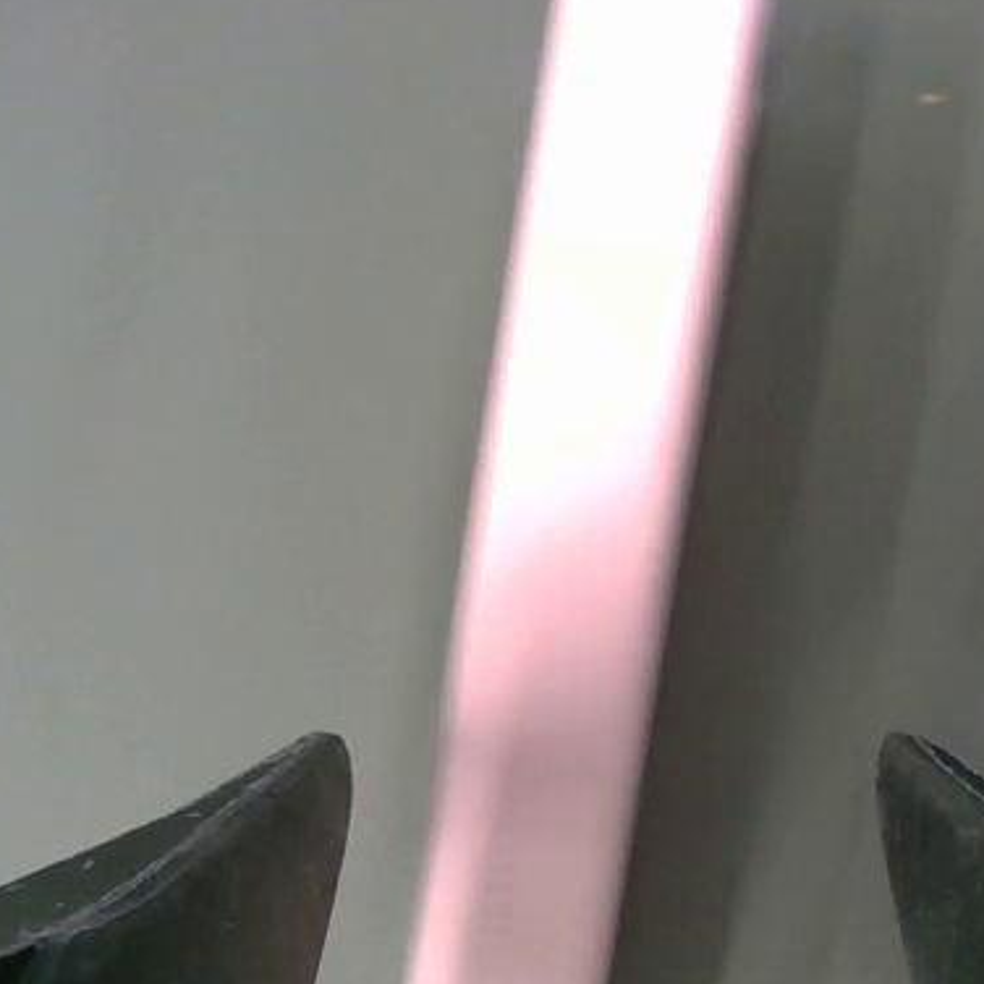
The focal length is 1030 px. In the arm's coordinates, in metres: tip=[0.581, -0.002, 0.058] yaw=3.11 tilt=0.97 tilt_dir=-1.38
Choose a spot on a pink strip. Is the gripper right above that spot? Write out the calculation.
Pink strip: at (563, 637)
Spot straight below the gripper: (612, 757)
Gap right in the picture ≈ -0.005 m
Gap up in the picture ≈ 0.018 m
Picture right, in the arm's axes = (cos(yaw), sin(yaw)) = (cos(3.11), sin(3.11)) = (-1.000, 0.032)
Picture up, in the arm's axes = (-sin(yaw), cos(yaw)) = (-0.032, -1.000)
Move = gap right × picture right + gap up × picture up = -0.005 × (-1.000, 0.032) + 0.018 × (-0.032, -1.000) = (0.004, -0.018) m
New position = tip + move = (0.581, -0.002) + (0.004, -0.018) = (0.585, -0.020) m
Distance to move = √(0.004² + (-0.018)²) = 0.018 m
Lined up (within 0.02 m)? 0.018 < 0.02, so yes
